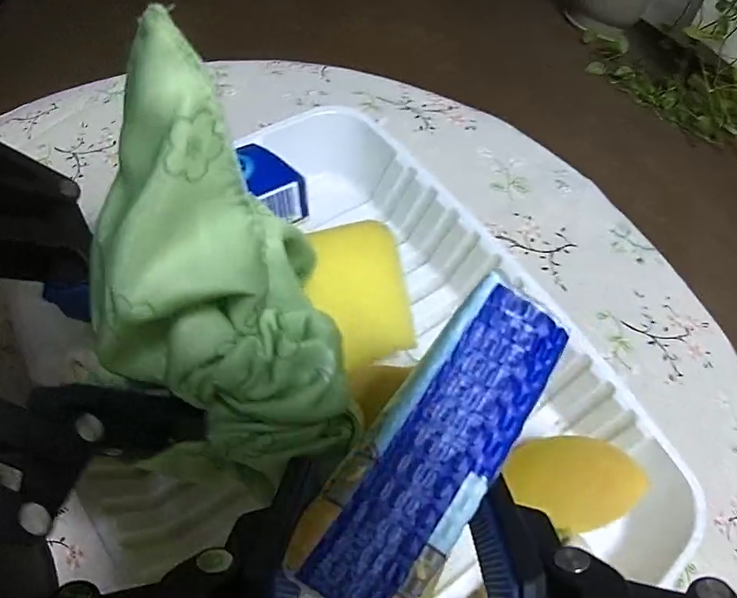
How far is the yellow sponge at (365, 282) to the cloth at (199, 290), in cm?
9.1 centimeters
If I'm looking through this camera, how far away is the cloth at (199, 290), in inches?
3.8 inches
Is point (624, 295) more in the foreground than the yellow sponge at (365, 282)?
No
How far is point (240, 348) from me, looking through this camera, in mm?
105 millimeters
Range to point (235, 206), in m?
0.101 meters
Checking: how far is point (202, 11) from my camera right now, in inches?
49.4 inches
